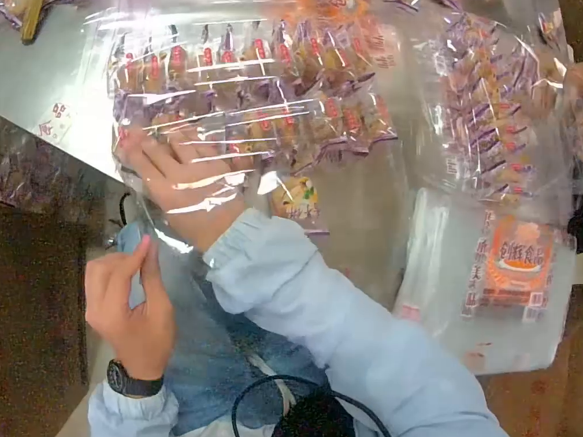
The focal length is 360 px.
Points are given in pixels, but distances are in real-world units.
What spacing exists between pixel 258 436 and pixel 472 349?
349 mm

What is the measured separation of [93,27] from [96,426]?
50.5 centimetres

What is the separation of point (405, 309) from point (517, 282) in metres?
0.232

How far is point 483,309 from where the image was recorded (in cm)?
49.0

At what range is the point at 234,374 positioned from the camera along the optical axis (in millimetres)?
460

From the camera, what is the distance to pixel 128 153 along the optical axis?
1.090ft

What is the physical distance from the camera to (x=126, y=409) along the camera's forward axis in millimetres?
288

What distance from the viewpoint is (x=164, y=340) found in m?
0.303

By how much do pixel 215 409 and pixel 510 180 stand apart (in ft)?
1.747

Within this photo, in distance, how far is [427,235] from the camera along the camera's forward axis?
47.3cm

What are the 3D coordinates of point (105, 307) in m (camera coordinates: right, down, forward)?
(-0.155, 0.079, 0.268)

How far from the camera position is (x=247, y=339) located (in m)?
0.494

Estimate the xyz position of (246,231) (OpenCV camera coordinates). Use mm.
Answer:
(-41, 12, 326)

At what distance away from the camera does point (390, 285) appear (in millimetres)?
484

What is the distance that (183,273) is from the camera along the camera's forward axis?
0.491 m

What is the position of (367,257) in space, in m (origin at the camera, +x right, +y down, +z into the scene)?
(0.106, 0.054, 0.487)

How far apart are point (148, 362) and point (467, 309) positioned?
441 millimetres
